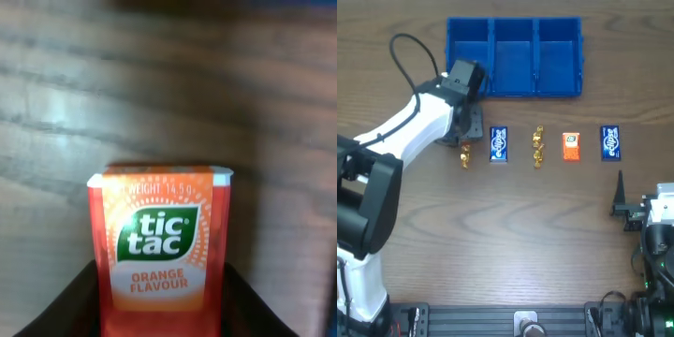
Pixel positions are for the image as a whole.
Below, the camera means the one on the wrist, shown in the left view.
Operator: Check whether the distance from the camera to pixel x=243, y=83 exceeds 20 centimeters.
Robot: Nope
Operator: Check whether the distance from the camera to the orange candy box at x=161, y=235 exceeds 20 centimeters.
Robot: Nope
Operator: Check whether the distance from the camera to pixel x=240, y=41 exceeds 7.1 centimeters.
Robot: Yep
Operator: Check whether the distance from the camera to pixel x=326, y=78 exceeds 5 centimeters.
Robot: Yep
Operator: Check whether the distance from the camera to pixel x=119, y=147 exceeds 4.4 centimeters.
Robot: Yep
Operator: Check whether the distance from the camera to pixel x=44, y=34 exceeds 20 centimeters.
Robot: Nope
